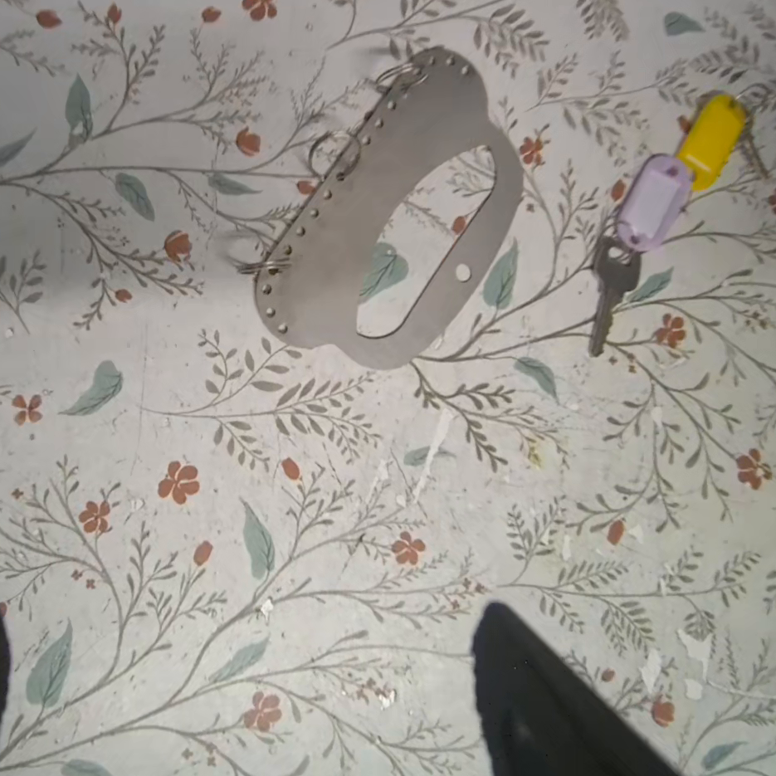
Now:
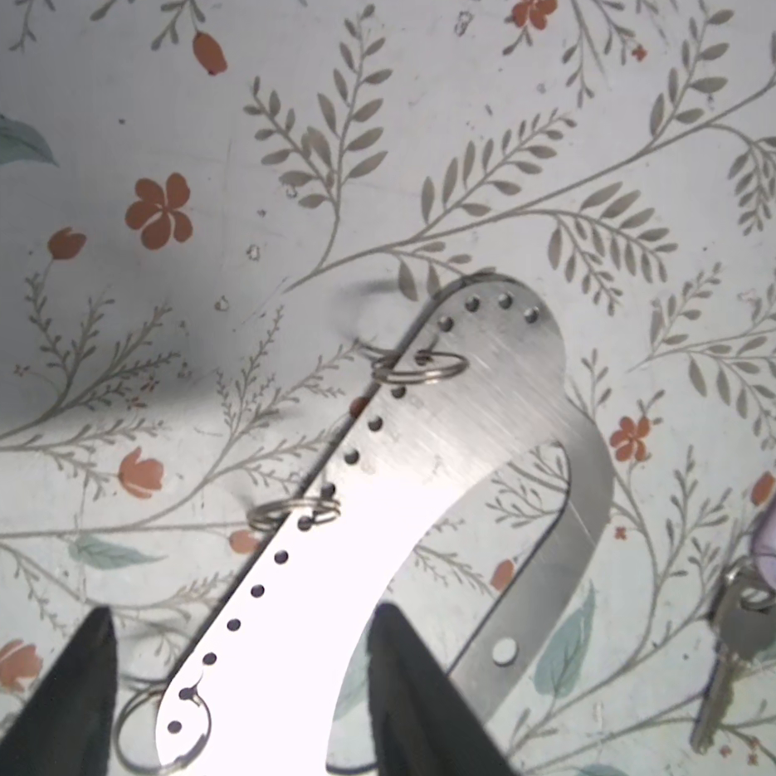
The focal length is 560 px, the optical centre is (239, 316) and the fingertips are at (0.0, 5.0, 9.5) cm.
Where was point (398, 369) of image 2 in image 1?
[390, 95]
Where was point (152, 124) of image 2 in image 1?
out of view
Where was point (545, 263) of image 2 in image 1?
[472, 45]
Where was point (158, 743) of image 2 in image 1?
[257, 301]
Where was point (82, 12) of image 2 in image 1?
out of view
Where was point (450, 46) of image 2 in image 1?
out of view
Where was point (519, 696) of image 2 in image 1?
[473, 304]
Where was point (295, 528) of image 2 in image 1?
[334, 180]
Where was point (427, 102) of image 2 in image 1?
out of view
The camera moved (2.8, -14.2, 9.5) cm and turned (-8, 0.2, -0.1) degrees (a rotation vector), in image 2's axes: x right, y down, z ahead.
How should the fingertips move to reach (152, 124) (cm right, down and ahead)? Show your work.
In image 1: out of view, so can't triangulate
Estimated depth ~ 13.2 cm
Right of the camera ~ -2.1 cm
Down from the camera ~ -4.3 cm
From the fingertips = (right, down, depth) - fingertips = (-2.1, -4.3, 13.2) - (0.0, 5.0, 9.5) = (-2.1, -9.3, 3.7) cm
Would closing now pinch that exact spot? no
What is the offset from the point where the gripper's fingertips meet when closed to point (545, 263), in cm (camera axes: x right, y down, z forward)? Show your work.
In image 1: (472, 45)
Lens distortion: small, but non-square pixels can throw off triangulation
Estimated depth ~ 15.0 cm
Right of the camera = (x - centre x) * depth / focal length = (545 - 239) * 15.0 / 560 = 8.2 cm
Down from the camera = (y - centre y) * depth / focal length = (263 - 316) * 15.0 / 560 = -1.4 cm
From the fingertips = (right, down, depth) - fingertips = (8.2, -1.4, 15.0) - (0.0, 5.0, 9.5) = (8.2, -6.4, 5.5) cm
Would closing now pinch that exact spot? no
